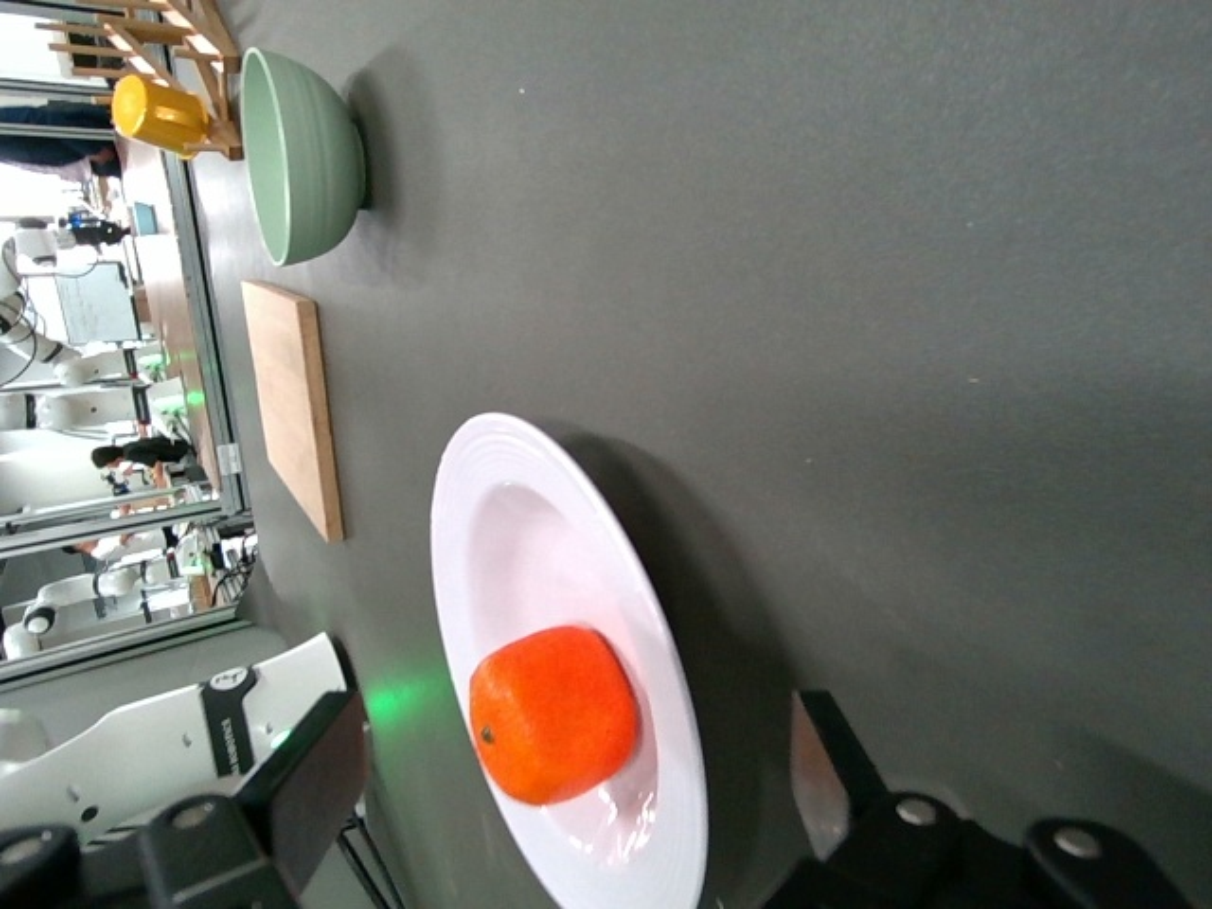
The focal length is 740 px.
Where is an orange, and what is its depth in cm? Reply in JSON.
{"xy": [553, 714], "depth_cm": 27.4}
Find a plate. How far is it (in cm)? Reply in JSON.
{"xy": [540, 540], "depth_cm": 32.9}
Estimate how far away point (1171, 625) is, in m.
0.14
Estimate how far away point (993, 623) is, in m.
0.17
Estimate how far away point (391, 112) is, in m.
0.43
